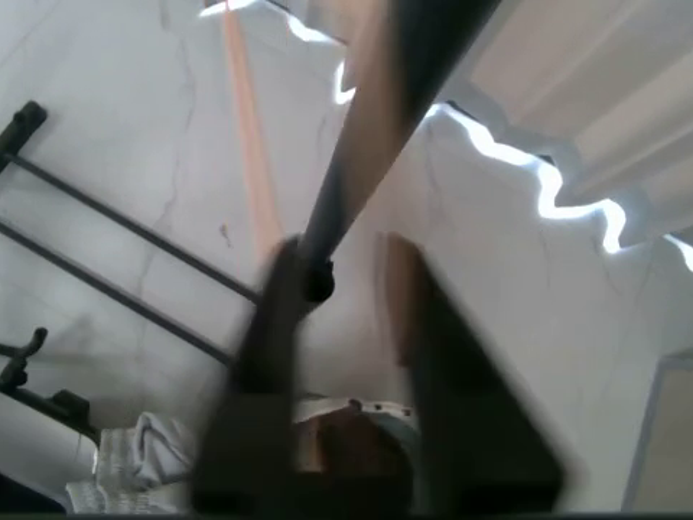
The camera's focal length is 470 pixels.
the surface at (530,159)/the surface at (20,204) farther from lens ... the surface at (530,159)
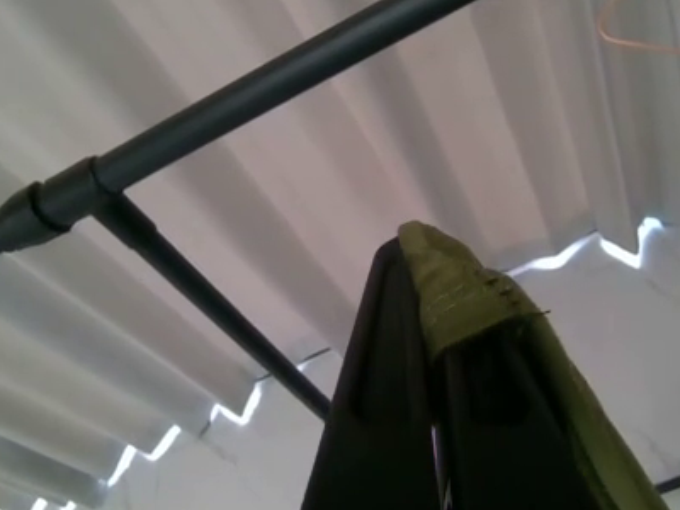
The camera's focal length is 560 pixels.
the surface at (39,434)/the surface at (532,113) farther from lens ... the surface at (39,434)
